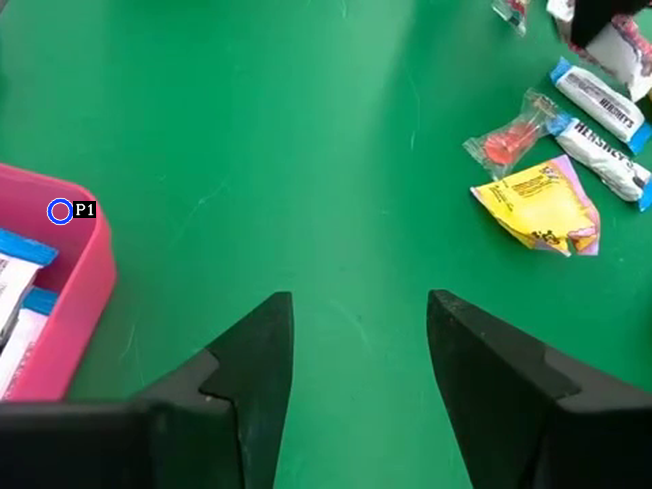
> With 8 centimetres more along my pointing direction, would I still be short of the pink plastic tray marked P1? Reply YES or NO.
YES.
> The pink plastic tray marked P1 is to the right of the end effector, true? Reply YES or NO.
NO.
